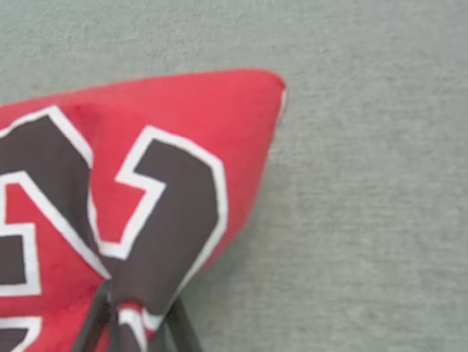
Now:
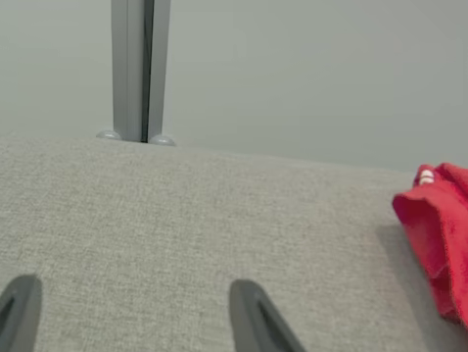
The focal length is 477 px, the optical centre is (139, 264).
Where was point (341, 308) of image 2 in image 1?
out of view
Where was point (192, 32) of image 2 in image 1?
out of view
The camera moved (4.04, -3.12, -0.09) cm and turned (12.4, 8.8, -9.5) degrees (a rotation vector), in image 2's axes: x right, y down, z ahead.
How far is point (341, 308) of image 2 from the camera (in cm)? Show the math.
Match in image 1: out of view, so can't triangulate
Estimated depth ≈ 18.4 cm
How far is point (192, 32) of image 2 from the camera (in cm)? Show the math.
Match in image 1: out of view, so can't triangulate
Estimated depth ≈ 51.6 cm
